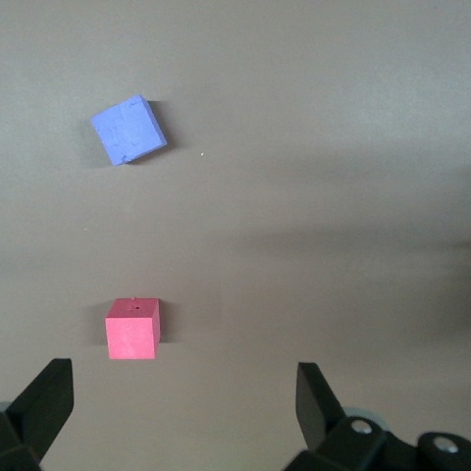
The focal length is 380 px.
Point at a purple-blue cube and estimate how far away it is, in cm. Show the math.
Position in the image: (129, 129)
Endpoints: (102, 143), (155, 118)
Span in the image = √((155 - 102)² + (143 - 118)²) = 59 px
Physical span ≈ 6.5 cm
Distance from the camera = focal length · physical span / span in the image = 380 · 6.5 / 59 = 41.9 cm
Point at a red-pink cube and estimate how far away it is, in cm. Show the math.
Position in the image: (132, 330)
Endpoints: (133, 298), (133, 359)
Span in the image = 359 - 298 = 61 px
Physical span ≈ 8.0 cm
Distance from the camera = focal length · physical span / span in the image = 380 · 8.0 / 61 = 49.8 cm
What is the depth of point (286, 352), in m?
0.555
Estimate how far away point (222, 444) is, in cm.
59.5
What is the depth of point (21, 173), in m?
0.487
